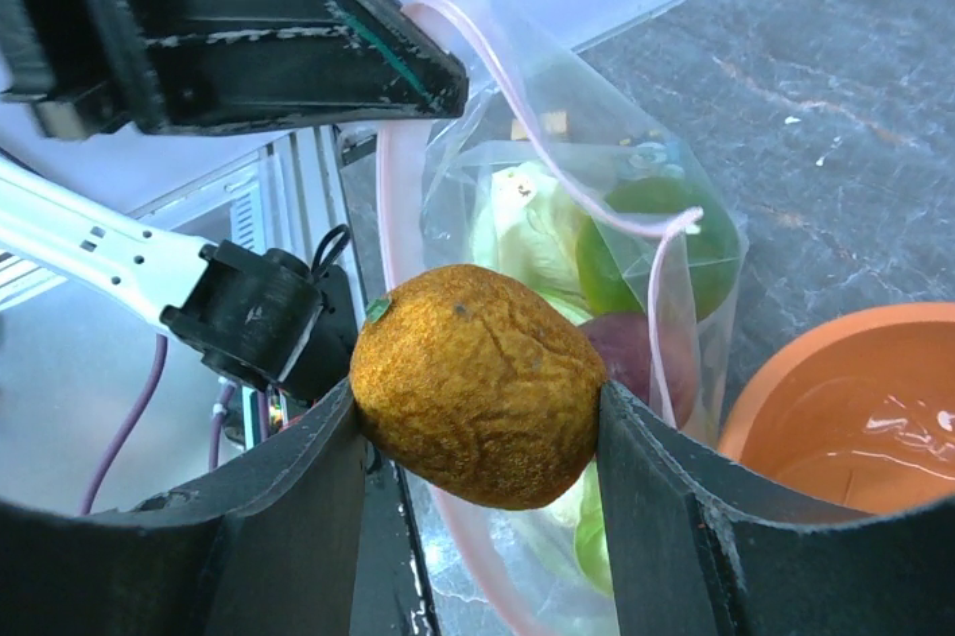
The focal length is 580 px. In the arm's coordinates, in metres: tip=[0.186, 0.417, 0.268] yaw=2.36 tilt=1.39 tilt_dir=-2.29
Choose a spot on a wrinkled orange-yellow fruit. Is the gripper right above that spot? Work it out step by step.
Wrinkled orange-yellow fruit: pixel (477, 383)
Spot straight below the gripper: (485, 390)
Offset right in the picture ≈ 0.007 m
Offset up in the picture ≈ -0.010 m
Picture right, in the arm's axes = (cos(yaw), sin(yaw)) = (cos(2.36), sin(2.36)) = (-0.710, 0.704)
Picture up, in the arm's axes = (-sin(yaw), cos(yaw)) = (-0.704, -0.710)
Move = offset right × picture right + offset up × picture up = 0.007 × (-0.710, 0.704) + (-0.010) × (-0.704, -0.710) = (0.002, 0.012) m
Goal = tip + move = (0.186, 0.417) + (0.002, 0.012) = (0.188, 0.429) m
Length of the move = √(0.002² + 0.012²) = 0.012 m
Lined up (within 0.02 m)? 0.012 < 0.02, so yes
